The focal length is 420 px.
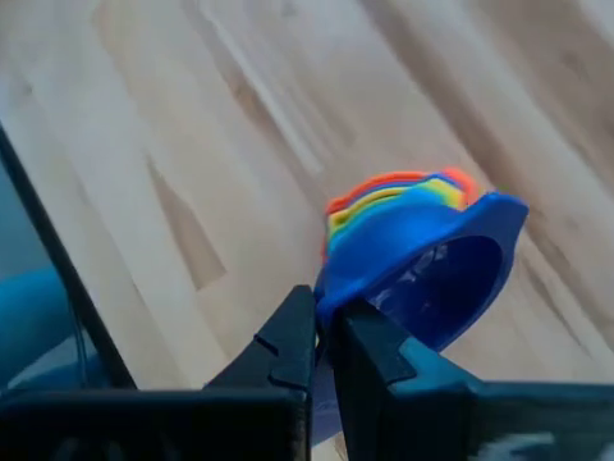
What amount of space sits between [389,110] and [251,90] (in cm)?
10.0

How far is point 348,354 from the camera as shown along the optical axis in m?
0.079

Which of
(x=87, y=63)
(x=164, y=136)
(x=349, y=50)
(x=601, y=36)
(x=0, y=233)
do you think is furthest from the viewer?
(x=0, y=233)

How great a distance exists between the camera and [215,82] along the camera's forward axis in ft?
1.010

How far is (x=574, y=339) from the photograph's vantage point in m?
0.243

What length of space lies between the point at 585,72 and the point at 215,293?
27.3 cm

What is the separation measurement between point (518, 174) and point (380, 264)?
0.188 metres

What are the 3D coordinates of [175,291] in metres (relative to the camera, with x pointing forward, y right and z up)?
(0.330, -0.106, -0.049)

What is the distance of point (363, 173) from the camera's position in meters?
0.276

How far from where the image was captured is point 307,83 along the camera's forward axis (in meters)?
0.285

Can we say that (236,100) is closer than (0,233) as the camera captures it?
Yes

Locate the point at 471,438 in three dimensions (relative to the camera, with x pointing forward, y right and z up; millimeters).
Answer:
(39, 15, -19)

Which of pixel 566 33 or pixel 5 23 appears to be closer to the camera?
pixel 566 33

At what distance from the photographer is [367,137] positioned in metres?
0.274

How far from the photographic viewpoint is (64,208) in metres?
0.365

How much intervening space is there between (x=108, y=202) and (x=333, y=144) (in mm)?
202

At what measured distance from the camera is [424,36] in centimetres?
26.0
